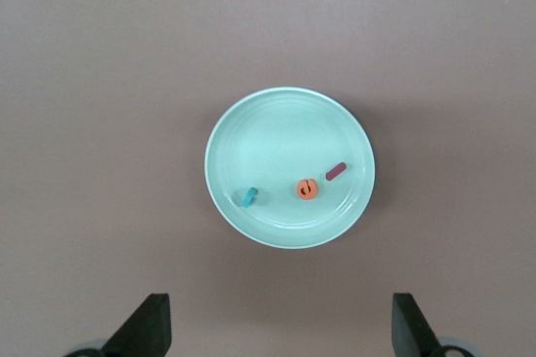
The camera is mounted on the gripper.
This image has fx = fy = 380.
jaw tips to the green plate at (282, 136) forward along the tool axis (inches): 11.6
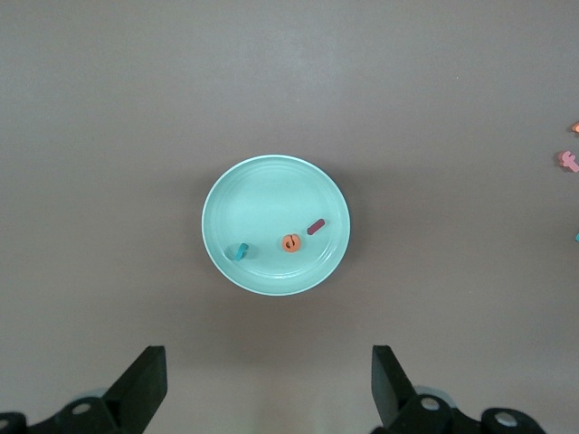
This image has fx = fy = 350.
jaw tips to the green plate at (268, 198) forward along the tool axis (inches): 12.6
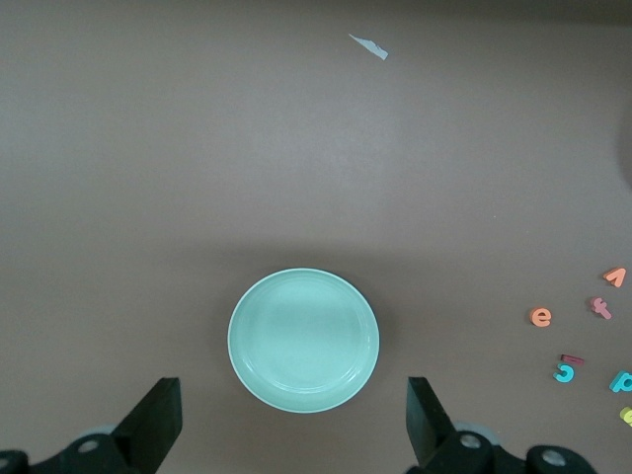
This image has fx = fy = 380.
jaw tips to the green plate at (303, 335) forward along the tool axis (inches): 13.7
